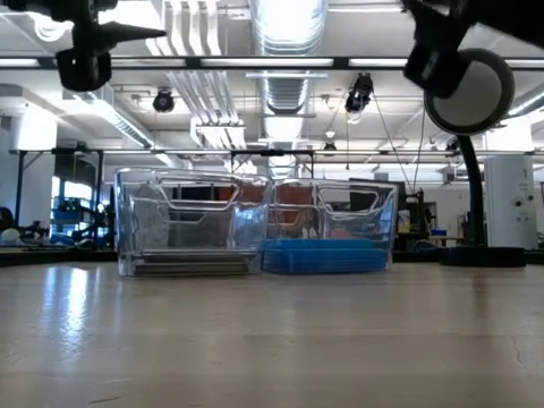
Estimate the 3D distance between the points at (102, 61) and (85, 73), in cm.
5.6
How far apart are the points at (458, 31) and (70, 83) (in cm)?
38.4
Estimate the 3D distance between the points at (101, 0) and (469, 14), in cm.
39.3
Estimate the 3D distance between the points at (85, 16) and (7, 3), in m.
0.074
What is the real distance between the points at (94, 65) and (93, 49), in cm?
4.3
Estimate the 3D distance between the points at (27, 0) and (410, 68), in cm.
38.2
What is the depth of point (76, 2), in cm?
36.8
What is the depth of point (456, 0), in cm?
33.1
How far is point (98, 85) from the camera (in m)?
0.426
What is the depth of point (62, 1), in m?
0.362
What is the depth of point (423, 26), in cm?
33.7
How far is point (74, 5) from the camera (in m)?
0.368
